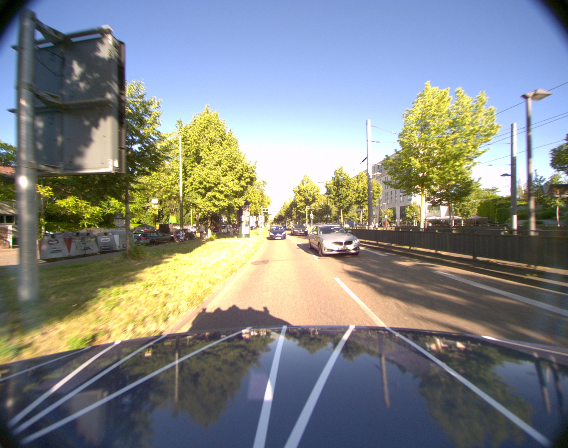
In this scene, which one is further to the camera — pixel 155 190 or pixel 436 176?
pixel 155 190

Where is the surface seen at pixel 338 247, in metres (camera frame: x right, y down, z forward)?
(2.65, 1.04, 9.82)

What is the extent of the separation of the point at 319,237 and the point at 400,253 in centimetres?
382

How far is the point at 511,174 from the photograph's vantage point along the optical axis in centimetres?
1493

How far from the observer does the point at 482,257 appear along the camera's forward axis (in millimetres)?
6066

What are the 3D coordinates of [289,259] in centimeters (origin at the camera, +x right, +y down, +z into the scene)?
(23, 163, 983)

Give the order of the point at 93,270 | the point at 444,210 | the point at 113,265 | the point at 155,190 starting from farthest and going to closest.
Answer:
the point at 444,210 → the point at 155,190 → the point at 113,265 → the point at 93,270

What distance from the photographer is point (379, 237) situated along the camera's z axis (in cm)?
1181

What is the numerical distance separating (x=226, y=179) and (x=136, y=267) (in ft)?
30.8

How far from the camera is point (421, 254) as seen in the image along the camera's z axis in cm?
847

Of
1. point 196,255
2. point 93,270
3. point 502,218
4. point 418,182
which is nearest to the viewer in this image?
point 93,270

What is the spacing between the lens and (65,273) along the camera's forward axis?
252 inches

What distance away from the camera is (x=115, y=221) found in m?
29.0

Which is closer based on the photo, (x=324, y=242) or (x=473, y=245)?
(x=473, y=245)

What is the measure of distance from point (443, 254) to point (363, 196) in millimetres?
34596

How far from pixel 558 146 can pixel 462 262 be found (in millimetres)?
13288

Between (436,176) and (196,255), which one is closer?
(436,176)

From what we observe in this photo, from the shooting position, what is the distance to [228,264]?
25.6 ft

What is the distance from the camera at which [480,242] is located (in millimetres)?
6068

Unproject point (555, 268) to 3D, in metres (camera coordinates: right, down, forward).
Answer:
(6.12, 0.96, 4.51)

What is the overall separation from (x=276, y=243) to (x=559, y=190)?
18.9 metres

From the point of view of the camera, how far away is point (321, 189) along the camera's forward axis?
37400mm

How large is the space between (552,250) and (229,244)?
50.1 feet
